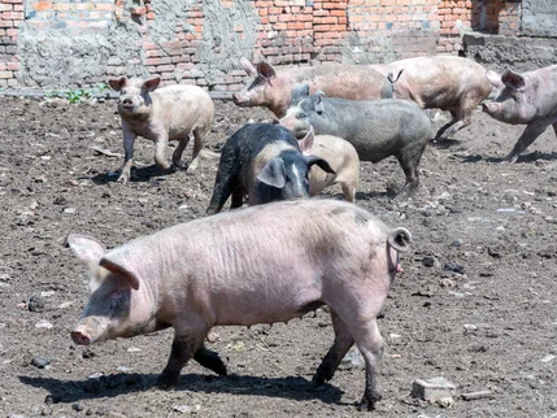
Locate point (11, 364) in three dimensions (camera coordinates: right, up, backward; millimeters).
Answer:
(-1355, -786, -10354)

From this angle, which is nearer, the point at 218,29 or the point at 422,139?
the point at 422,139

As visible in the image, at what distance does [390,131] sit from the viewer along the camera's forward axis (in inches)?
674

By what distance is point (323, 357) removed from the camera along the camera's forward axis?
10.7 meters

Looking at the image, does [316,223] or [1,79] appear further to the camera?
[1,79]

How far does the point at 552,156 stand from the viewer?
20807 millimetres

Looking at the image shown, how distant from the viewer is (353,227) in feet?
31.2

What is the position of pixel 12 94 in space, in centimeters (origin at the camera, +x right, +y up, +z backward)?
(-291, 126, -2235)

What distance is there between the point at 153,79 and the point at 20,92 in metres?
5.39

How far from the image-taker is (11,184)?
16622mm

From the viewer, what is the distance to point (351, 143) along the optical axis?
1676 cm

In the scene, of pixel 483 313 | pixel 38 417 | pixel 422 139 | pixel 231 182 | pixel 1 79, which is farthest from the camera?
pixel 1 79

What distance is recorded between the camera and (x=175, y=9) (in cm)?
2438

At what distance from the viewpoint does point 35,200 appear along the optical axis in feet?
52.5

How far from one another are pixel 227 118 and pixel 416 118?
5.15 metres

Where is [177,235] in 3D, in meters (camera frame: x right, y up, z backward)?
(-0.49, -0.13, -9.80)

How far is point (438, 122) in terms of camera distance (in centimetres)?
2352

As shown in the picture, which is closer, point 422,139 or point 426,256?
point 426,256

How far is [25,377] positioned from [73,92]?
13.1 m

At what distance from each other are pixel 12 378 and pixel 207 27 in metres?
15.1

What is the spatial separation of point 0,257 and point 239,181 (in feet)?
6.35

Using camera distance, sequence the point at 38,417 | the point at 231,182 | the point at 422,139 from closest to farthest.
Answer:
1. the point at 38,417
2. the point at 231,182
3. the point at 422,139

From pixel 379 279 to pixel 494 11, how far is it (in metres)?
18.8
